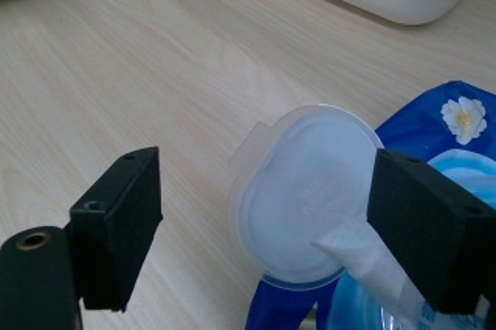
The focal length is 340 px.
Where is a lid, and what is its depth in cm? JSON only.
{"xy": [301, 163], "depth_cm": 16.0}
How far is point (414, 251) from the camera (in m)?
0.078
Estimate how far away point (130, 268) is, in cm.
7.5
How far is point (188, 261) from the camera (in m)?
0.189
